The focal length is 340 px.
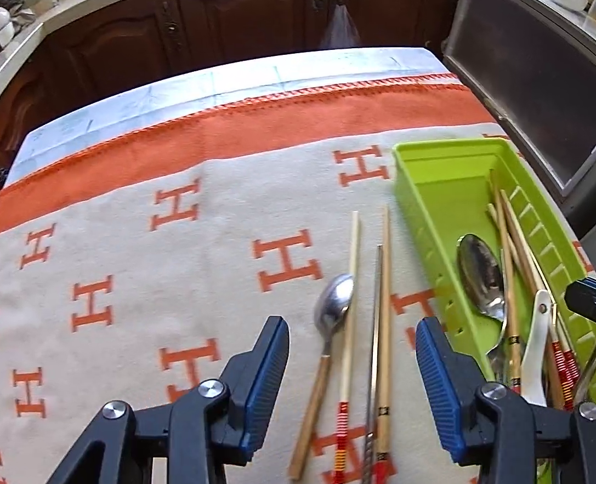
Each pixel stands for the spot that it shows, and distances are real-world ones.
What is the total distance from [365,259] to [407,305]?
4.8 centimetres

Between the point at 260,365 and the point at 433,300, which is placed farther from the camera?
the point at 433,300

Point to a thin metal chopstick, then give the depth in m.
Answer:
[372,396], 0.200 m

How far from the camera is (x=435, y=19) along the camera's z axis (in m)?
0.766

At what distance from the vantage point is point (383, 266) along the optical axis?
0.812ft

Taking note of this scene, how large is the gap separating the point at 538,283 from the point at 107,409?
27.5cm

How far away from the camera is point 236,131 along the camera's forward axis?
338mm

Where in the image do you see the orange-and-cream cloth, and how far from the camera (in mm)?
(130, 210), 294 mm

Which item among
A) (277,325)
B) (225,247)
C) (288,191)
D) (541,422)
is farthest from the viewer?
(288,191)

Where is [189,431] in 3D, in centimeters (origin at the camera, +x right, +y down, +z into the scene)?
(-2.6, 4.2, 6.5)

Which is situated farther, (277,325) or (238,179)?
(238,179)

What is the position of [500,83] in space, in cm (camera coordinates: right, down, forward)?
(48.3, -39.7, 65.1)

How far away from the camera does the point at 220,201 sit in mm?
291

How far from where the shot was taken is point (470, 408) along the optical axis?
0.067 metres

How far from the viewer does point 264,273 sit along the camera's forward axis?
0.254 metres

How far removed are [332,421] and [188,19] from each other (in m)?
0.839

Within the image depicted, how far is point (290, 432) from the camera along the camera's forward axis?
0.634ft

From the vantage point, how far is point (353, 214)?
27.2 centimetres

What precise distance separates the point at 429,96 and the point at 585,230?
1.736 feet

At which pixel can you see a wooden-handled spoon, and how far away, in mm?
(330, 325), 224 mm
